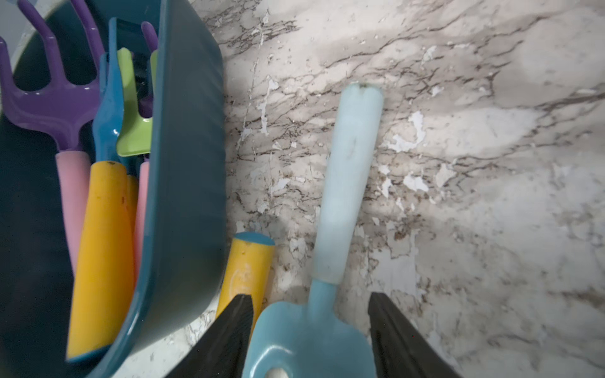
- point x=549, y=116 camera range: 10.6 centimetres
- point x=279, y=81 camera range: 16.5 centimetres
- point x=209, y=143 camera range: 13.8 centimetres
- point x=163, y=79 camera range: 10.4 centimetres
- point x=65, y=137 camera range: 15.9 centimetres
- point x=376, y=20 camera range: 14.9 centimetres
